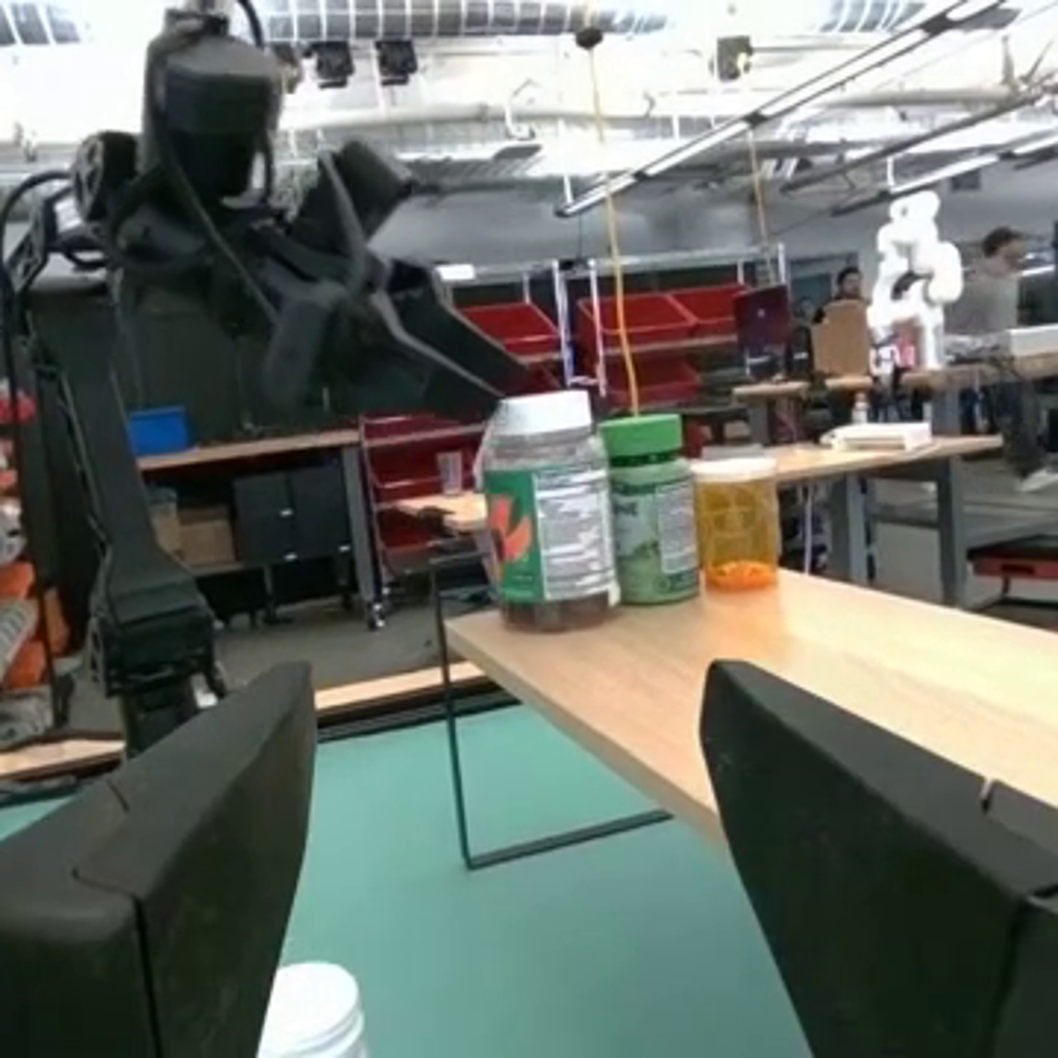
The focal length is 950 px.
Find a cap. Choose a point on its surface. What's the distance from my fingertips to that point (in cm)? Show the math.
Where the fingertips would meet: pixel (508, 695), depth ≈ 10.9 cm
Cap: pixel (650, 436), depth ≈ 48.4 cm
Ahead = object depth - fingertip depth = 48.4 - 10.9 = 37.5 cm
Right of the fingertips ≈ 10.9 cm
Down from the fingertips ≈ -6.8 cm
Straight-line distance = sqrt(ahead^2 + right^2 + down^2) = sqrt(37.5^2 + 10.9^2 + (-6.8)^2) = 39.6 cm
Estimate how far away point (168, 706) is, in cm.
71.3
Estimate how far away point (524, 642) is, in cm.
45.3
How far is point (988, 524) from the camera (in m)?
3.46
